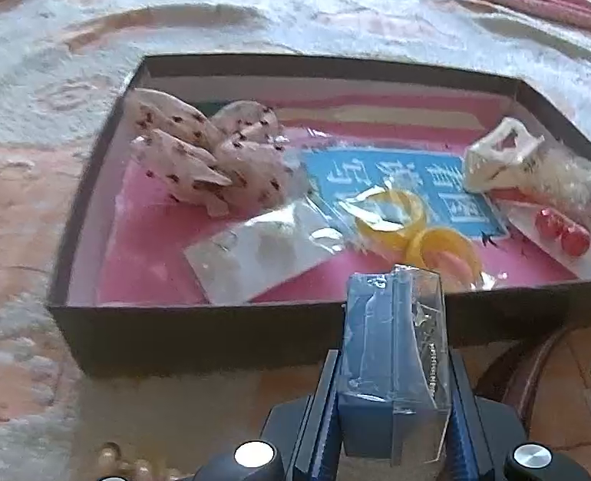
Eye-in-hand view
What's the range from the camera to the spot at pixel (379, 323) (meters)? Maybe 0.110 m.
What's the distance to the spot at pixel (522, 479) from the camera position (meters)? Approximately 0.067 m.
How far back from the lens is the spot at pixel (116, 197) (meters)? Its depth is about 0.244 m.
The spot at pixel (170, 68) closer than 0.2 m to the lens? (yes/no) no
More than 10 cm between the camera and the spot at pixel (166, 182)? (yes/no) yes
